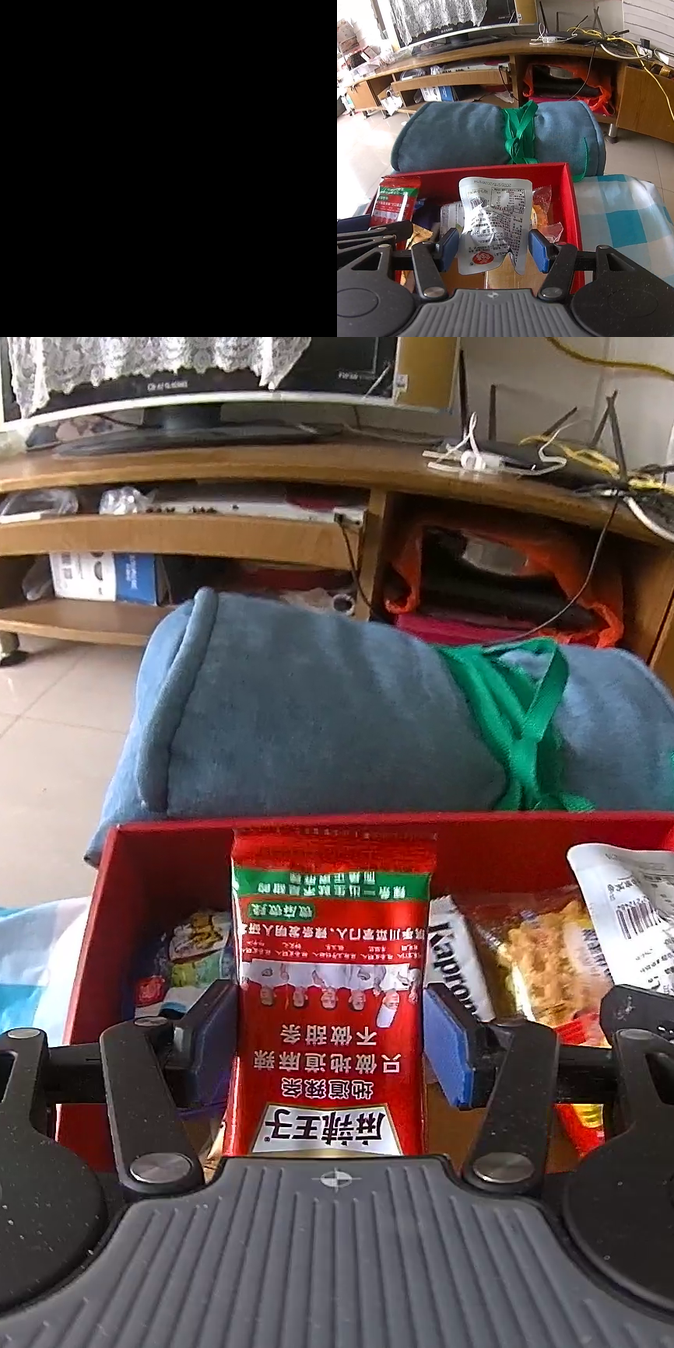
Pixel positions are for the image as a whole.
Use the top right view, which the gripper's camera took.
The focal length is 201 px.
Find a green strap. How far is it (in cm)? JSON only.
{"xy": [519, 134], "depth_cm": 29.6}
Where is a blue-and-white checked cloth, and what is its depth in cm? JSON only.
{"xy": [625, 214], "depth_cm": 23.9}
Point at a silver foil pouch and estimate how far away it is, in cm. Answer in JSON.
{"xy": [495, 214], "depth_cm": 14.2}
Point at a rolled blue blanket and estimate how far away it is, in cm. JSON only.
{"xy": [464, 134], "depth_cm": 31.3}
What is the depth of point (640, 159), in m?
0.66
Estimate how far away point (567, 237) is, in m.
0.21
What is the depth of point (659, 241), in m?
0.20
